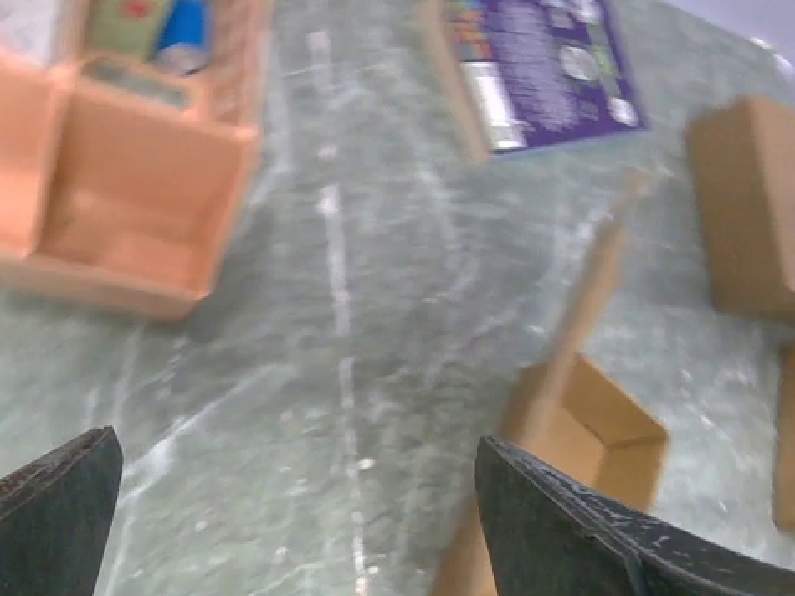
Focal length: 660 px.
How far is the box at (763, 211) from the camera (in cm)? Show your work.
Real span ≈ 18.7 cm
Endpoints: (763, 99), (763, 317)
Span in pixels = 317 - 99 = 218 px
Distance = focal length * real span / span in pixels = 660 * 18.7 / 218 = 56.6 cm
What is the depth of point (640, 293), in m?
0.527
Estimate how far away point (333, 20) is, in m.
0.445
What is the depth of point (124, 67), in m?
0.365
